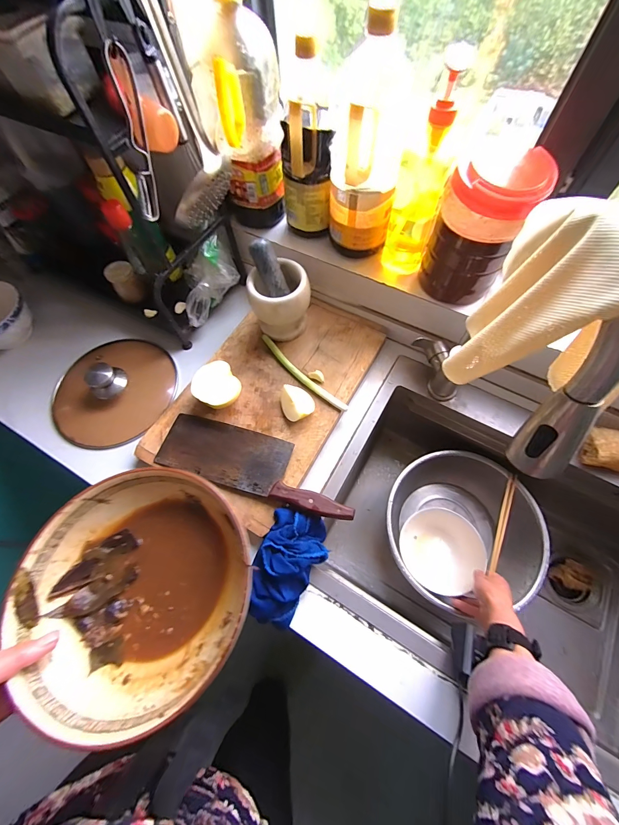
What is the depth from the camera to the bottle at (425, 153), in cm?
47.6
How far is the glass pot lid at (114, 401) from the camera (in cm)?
62.2
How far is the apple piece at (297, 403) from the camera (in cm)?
56.0
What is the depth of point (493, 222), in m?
0.421
